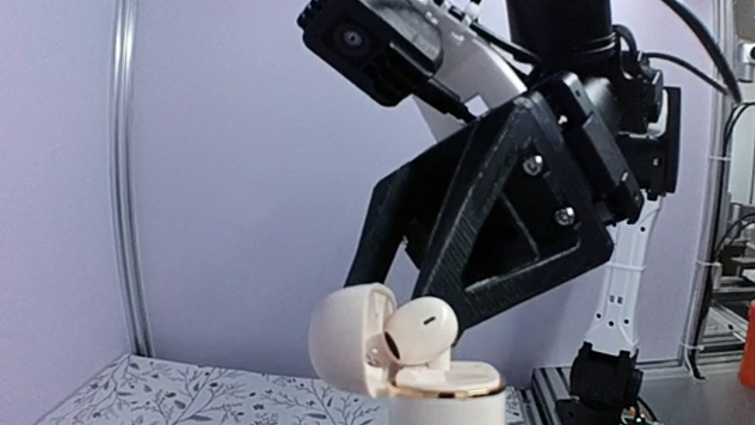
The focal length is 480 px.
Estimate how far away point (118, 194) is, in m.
0.707
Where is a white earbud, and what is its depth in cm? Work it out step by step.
Location: (423, 328)
Edge pixels: (384, 327), (457, 335)
Size in the image = sqrt((457 - 384)**2 + (335 - 327)**2) = 73 px
Physical size ~ 1.5 cm
Depth = focal length * physical size / size in the image = 480 * 1.5 / 73 = 9.9 cm
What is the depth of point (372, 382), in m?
0.082
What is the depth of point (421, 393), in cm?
7.6
